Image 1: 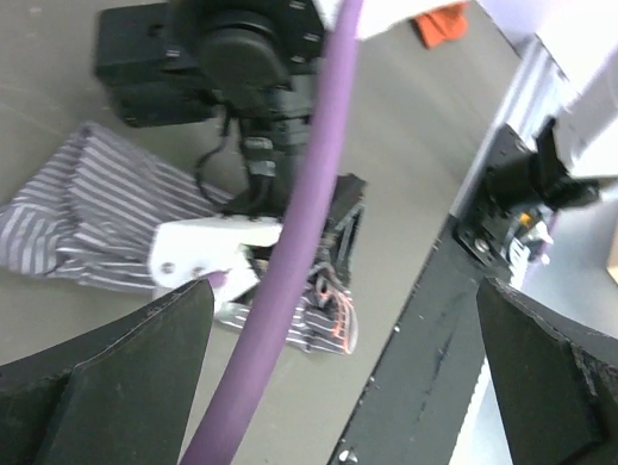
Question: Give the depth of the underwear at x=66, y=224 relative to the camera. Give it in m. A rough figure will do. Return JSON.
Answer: {"result_m": 0.31}

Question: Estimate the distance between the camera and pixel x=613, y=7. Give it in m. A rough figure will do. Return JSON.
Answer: {"result_m": 0.61}

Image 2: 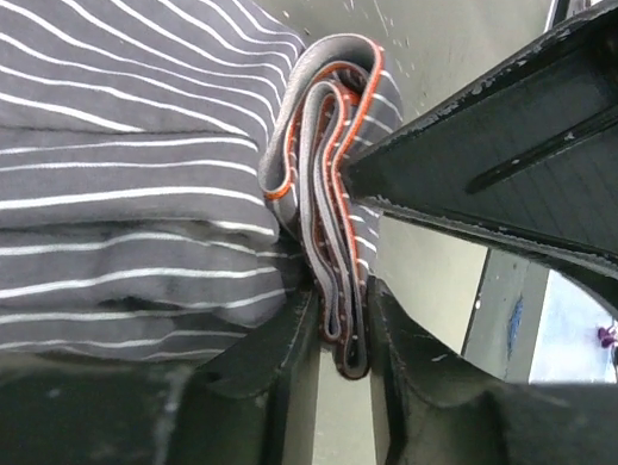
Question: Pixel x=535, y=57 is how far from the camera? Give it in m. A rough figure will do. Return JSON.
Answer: {"result_m": 0.11}

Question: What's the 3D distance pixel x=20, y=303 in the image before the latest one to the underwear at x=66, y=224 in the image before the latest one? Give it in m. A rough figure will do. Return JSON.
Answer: {"result_m": 0.05}

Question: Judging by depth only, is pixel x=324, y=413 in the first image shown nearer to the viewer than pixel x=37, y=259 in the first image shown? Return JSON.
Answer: {"result": false}

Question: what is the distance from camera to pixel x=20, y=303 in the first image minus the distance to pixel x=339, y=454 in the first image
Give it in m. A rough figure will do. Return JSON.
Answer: {"result_m": -0.08}

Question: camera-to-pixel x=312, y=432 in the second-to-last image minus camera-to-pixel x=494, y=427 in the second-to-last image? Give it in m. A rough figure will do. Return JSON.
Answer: {"result_m": -0.09}

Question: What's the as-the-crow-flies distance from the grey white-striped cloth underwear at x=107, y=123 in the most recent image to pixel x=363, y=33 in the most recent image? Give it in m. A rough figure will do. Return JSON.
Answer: {"result_m": 0.11}

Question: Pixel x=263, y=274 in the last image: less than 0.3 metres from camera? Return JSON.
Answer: {"result": true}

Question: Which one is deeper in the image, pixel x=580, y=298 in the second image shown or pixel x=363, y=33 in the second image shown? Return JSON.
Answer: {"result": "pixel x=580, y=298 in the second image shown"}

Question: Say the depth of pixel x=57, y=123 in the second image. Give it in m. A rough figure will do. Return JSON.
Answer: {"result_m": 0.10}

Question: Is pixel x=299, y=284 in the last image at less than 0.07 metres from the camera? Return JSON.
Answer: {"result": false}

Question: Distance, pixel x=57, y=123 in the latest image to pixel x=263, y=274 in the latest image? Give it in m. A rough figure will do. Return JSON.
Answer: {"result_m": 0.06}

